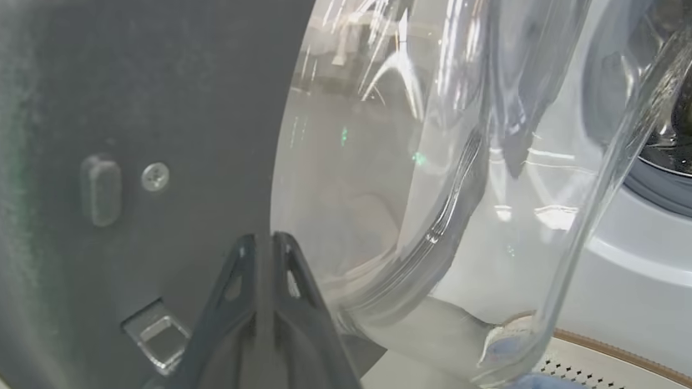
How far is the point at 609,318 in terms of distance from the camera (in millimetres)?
543

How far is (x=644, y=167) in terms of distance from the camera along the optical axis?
0.45 meters

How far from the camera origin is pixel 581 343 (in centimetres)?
51.3

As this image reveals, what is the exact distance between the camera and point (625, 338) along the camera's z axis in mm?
553

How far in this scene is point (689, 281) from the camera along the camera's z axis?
490 mm

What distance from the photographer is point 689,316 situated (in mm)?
509

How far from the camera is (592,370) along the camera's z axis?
52.2 cm

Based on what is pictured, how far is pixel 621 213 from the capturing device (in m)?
0.48
